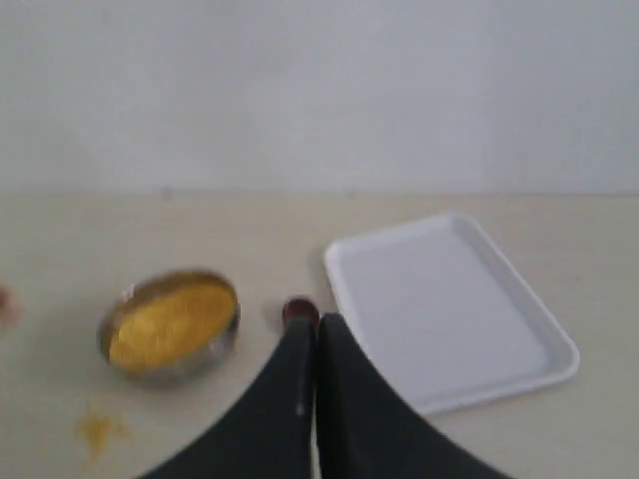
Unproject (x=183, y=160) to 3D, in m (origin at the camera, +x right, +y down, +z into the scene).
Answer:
(-0.214, -0.093, 0.785)

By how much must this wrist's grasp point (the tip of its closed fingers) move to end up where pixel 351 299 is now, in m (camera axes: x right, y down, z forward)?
(0.040, 0.061, 0.443)

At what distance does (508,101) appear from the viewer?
59.1cm

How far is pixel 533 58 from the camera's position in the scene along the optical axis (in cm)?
55.3

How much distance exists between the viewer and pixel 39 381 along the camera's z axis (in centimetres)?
53.5

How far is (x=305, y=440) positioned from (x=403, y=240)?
580 mm

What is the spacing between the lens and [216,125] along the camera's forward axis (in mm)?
722

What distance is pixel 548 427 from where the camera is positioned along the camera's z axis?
1.335 ft

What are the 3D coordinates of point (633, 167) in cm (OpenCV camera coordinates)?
(38.5, -6.3, 60.5)

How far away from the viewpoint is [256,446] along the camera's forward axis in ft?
0.217

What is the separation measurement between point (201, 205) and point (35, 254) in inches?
10.33

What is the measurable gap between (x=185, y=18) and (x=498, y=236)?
0.480 meters

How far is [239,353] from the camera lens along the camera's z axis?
1.714 ft

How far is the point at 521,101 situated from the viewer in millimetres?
587

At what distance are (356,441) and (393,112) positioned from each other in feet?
1.975

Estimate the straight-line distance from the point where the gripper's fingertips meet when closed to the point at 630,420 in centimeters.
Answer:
40.0

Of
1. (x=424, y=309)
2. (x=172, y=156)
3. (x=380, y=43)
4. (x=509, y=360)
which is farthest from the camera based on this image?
(x=172, y=156)

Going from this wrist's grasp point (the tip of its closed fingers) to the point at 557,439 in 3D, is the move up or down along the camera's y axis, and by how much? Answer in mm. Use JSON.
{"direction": "down", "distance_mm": 145}

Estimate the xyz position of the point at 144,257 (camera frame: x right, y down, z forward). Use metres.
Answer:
(-0.250, 0.057, 0.712)

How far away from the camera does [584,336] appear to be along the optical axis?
472 millimetres

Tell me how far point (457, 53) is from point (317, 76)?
0.570 feet

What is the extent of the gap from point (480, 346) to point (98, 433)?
0.372 m

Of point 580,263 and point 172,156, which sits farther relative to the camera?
point 172,156

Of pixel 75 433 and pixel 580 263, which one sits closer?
pixel 75 433

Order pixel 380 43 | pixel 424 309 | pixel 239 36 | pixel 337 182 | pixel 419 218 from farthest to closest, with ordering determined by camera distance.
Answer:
pixel 337 182, pixel 419 218, pixel 239 36, pixel 380 43, pixel 424 309

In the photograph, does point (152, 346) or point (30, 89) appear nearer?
point (152, 346)

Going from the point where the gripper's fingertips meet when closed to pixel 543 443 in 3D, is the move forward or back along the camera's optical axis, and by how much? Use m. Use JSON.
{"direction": "forward", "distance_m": 0.277}
